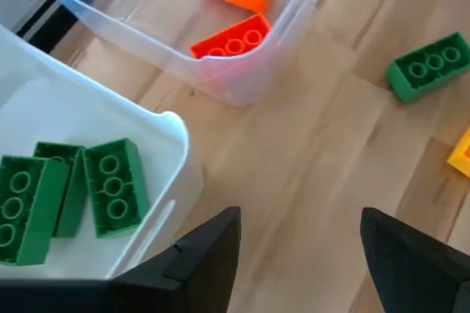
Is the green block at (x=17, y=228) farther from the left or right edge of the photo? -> Right.
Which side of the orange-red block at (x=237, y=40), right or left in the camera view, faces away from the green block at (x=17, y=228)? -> Right.
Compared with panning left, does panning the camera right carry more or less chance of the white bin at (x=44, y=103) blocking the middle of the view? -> Less.
